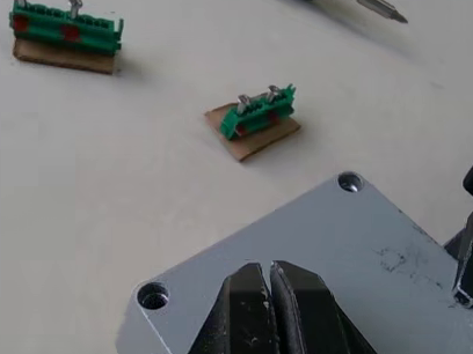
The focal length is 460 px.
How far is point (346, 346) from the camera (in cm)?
6.7
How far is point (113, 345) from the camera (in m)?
0.159
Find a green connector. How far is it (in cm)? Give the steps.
Location: (255, 113)
Opposite edges: (254, 98), (264, 128)
Size in the image = sqrt((264 - 254)^2 + (128 - 98)^2) = 32 px
Actual size ≈ 1.5 cm
Distance = focal length * actual size / size in the image = 460 * 1.5 / 32 = 21.6 cm
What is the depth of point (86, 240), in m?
0.175
